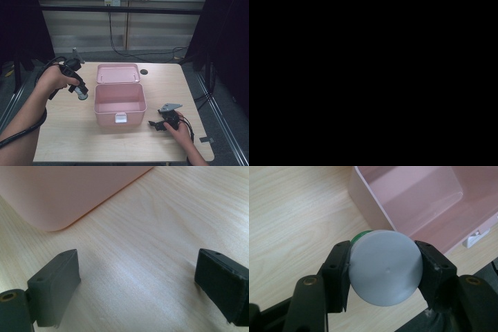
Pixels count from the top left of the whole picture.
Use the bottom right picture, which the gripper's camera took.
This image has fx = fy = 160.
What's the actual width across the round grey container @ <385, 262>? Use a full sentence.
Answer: To fit around the round grey container @ <385, 262>, the fingers should spread 3.9 cm.
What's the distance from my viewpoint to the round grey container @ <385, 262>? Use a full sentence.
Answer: In this image, the depth of the round grey container @ <385, 262> is roughly 8.4 cm.
